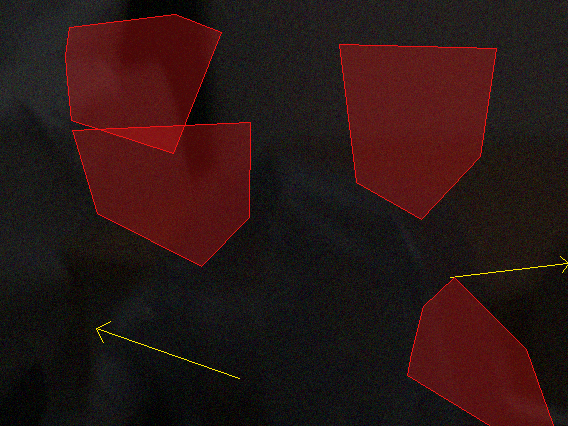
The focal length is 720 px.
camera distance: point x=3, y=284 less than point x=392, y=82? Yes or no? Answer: Yes
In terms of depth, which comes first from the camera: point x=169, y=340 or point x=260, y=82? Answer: Looks like point x=169, y=340.
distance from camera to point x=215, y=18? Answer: 88 centimeters.
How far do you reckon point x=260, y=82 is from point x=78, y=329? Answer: Roughly 35 centimeters in a straight line.
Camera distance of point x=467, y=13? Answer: Somewhere near 71 centimeters.
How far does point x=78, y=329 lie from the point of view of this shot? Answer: 62 centimeters.
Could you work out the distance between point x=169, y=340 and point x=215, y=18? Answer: Approximately 61 centimeters.
